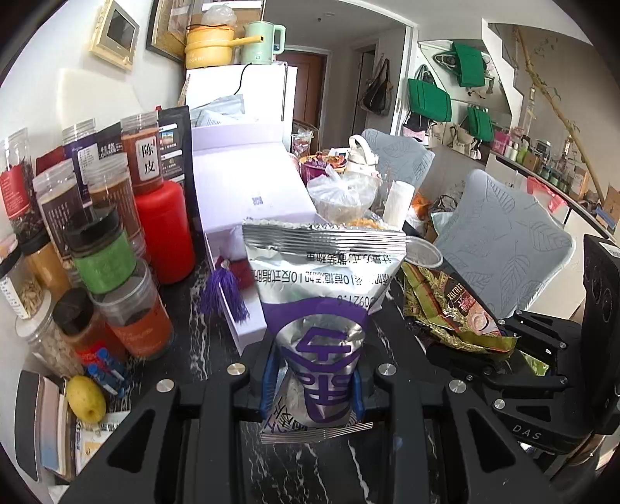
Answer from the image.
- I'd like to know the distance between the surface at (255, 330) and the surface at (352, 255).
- About 18.3 cm
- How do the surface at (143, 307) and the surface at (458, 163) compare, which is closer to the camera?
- The surface at (143, 307)
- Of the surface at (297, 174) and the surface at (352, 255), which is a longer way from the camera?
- The surface at (297, 174)
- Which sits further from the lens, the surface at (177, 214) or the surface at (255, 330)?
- The surface at (177, 214)
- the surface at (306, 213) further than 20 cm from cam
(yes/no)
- Yes
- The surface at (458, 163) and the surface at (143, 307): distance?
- About 252.1 cm
